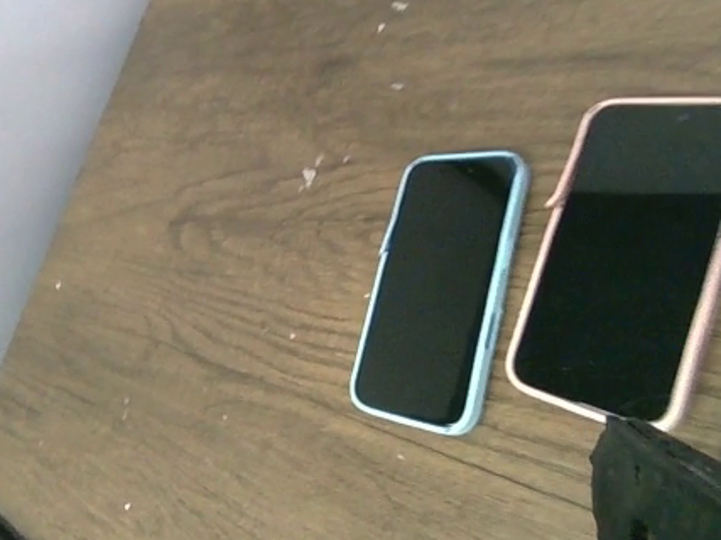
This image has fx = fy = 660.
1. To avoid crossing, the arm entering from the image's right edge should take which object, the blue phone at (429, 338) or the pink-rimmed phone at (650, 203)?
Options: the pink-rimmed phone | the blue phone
the pink-rimmed phone
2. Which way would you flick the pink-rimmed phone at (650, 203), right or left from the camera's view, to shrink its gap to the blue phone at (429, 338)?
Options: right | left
left
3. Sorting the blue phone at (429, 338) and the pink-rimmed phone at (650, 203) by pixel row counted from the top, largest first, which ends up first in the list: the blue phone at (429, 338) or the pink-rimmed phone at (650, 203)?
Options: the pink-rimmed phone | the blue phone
the blue phone
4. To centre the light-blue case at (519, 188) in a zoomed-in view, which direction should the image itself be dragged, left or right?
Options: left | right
left
